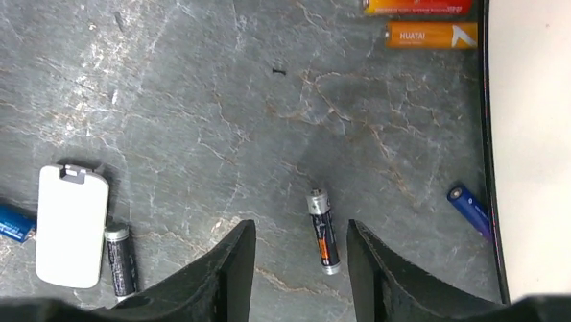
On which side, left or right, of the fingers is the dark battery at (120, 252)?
left
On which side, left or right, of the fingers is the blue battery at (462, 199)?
right
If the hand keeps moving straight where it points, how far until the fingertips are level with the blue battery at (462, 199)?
2.4 centimeters
